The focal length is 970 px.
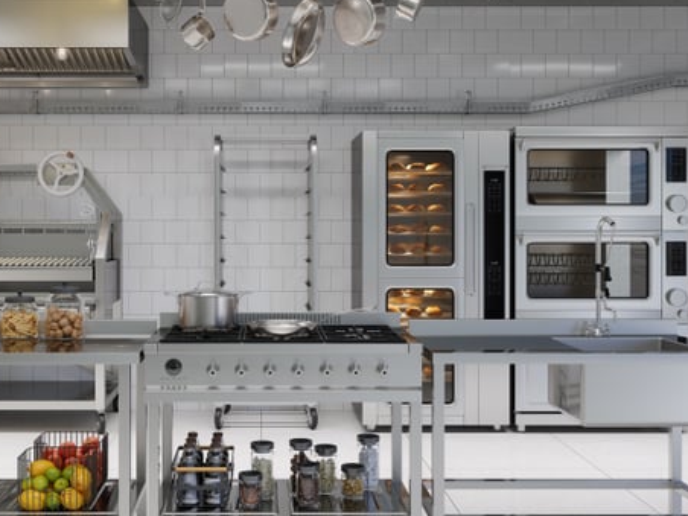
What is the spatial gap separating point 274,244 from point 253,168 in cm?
59

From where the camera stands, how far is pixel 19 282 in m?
6.52

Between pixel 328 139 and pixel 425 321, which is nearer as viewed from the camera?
pixel 425 321

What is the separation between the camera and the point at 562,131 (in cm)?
663

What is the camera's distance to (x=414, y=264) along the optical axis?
6.68 metres

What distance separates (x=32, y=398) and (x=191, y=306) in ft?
8.68

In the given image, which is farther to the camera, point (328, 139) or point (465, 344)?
point (328, 139)

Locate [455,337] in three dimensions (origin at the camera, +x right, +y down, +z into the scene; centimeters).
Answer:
(48, 34, 425)

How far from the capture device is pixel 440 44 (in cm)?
728

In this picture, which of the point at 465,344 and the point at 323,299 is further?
the point at 323,299

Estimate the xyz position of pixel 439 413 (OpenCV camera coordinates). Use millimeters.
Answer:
(365, 601, 3835)

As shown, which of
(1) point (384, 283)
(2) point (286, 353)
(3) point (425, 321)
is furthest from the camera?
(1) point (384, 283)

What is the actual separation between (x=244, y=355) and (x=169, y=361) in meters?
0.28

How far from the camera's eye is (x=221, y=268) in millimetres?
6896

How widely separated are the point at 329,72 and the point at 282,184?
35.9 inches

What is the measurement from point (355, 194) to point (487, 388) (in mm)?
1618

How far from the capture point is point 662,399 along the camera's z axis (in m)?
3.81

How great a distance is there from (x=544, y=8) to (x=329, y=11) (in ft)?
5.24

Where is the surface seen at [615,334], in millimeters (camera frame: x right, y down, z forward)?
(1155, 323, 4277)

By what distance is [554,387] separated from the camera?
412cm

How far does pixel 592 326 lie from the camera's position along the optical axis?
430cm

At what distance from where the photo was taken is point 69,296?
620 cm

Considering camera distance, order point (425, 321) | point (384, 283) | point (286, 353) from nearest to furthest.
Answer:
point (286, 353) < point (425, 321) < point (384, 283)
